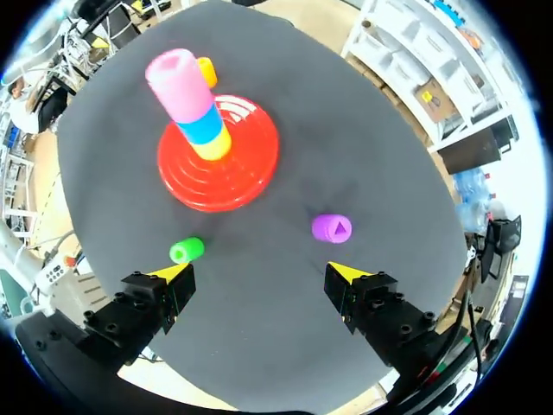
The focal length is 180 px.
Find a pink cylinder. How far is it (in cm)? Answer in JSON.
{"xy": [175, 79], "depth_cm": 8.7}
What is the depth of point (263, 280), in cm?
22.8
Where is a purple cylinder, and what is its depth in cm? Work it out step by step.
Position in the image: (329, 228)
Endpoints: (332, 214), (332, 242)
Apparent span = 242 − 214 = 28 px
True span ≈ 3.0 cm
Depth = focal length × true span / apparent span = 180 × 3.0 / 28 = 19.3 cm
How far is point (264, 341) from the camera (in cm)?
21.6
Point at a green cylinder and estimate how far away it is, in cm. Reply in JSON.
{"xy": [185, 251], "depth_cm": 18.0}
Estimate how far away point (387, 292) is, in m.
0.067
